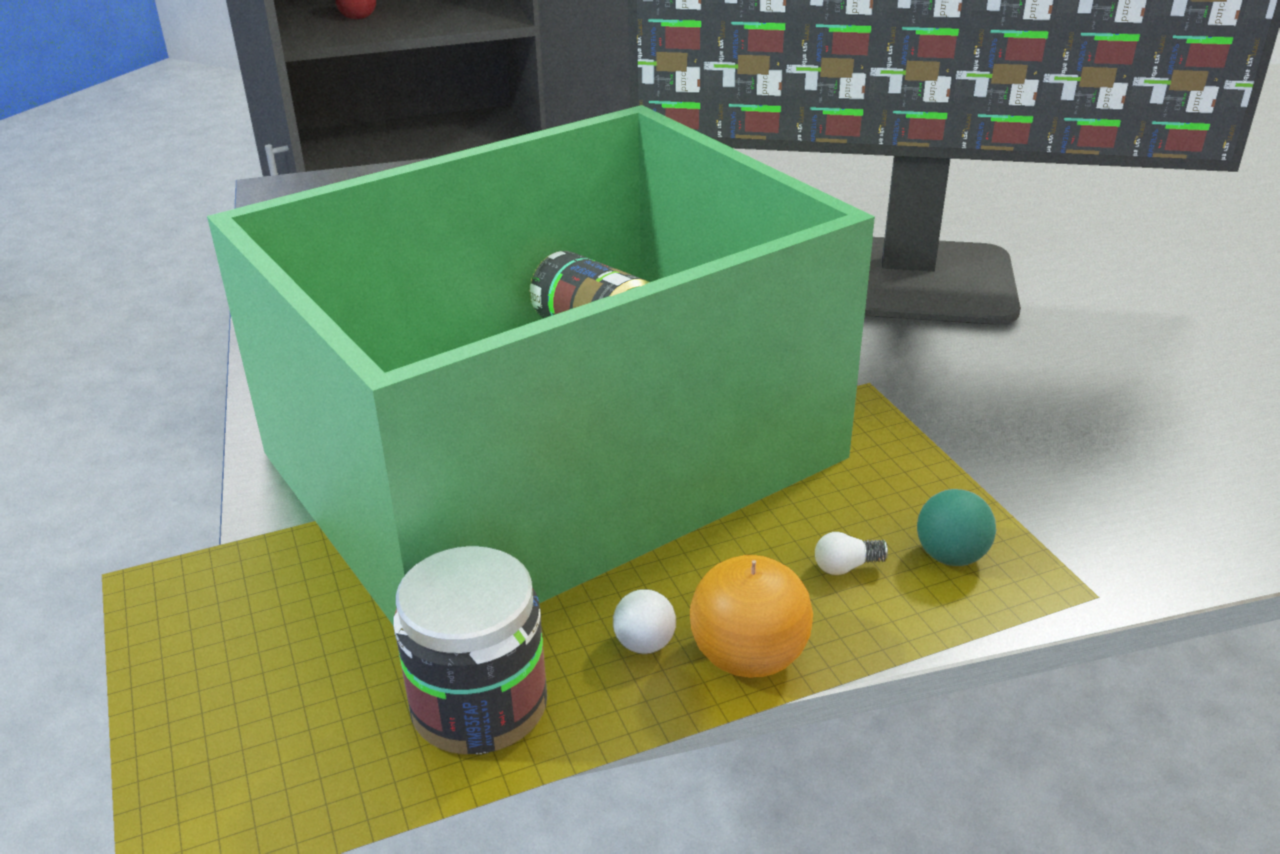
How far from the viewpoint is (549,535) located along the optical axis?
82.5 cm

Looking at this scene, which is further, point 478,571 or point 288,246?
point 288,246

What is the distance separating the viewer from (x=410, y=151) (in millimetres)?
2323

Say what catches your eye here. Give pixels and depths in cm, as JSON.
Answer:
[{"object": "ball", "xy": [644, 621], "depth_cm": 78.4}, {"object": "monitor", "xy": [958, 102], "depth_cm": 113.4}]

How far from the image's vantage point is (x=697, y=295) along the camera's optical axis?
800 mm

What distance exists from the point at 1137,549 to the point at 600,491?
1.350 ft

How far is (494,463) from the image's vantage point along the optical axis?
764 mm

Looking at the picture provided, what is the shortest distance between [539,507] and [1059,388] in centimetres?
53.5

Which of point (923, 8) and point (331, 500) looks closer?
point (331, 500)

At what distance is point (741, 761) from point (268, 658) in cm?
104.7

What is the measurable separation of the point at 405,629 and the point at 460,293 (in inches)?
16.24

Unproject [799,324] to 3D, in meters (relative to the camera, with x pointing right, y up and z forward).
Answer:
(0.119, 0.076, 0.875)

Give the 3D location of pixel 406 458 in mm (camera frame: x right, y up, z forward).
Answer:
(-143, -19, 720)

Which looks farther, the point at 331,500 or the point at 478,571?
the point at 331,500

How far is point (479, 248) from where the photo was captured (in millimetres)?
1026

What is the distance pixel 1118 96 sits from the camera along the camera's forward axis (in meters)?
1.11

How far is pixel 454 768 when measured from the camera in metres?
0.73

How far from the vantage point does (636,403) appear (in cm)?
81.4
